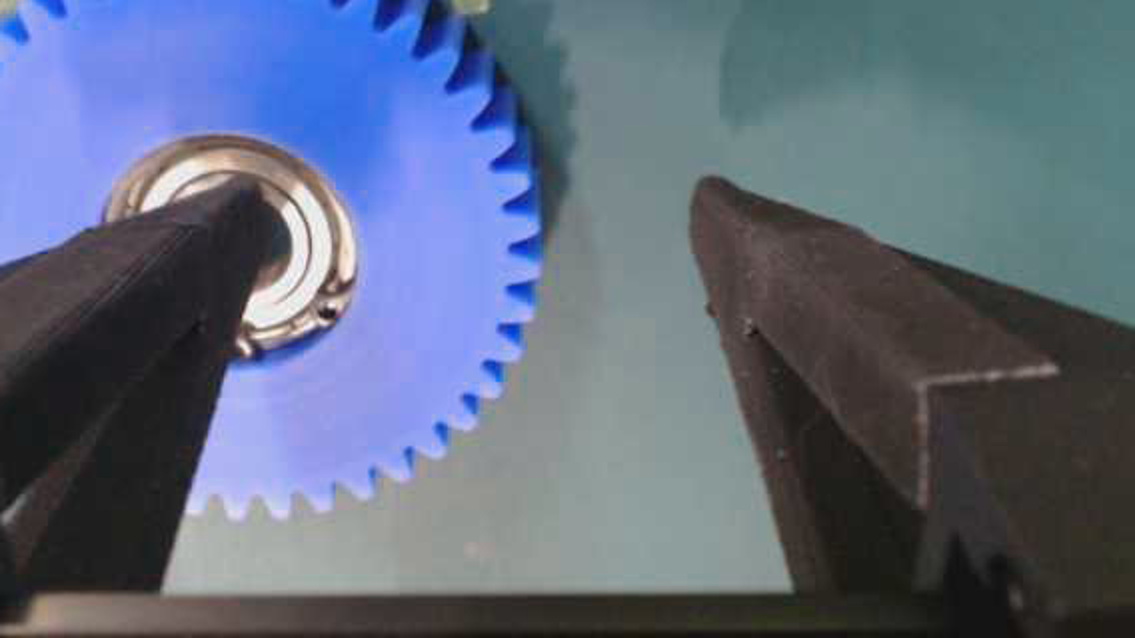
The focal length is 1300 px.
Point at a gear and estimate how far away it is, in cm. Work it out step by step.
Location: (190, 59)
Edges: (23, 5), (482, 397)
Size in the image = √((482 − 23)² + (397 − 5)²) = 604 px
Actual size ≈ 8.1 cm
Depth = focal length × actual size / size in the image = 1300 × 8.1 / 604 = 17.4 cm
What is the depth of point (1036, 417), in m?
0.085
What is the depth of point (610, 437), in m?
0.208
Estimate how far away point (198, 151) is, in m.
0.174
